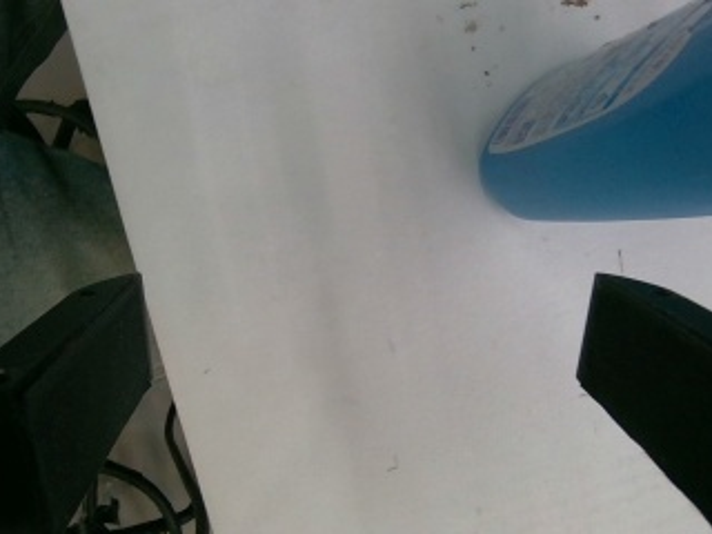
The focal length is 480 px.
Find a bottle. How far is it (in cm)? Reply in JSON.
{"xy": [650, 134], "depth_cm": 12.4}
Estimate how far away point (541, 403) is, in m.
0.256
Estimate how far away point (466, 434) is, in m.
0.256
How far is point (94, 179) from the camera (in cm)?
38.1
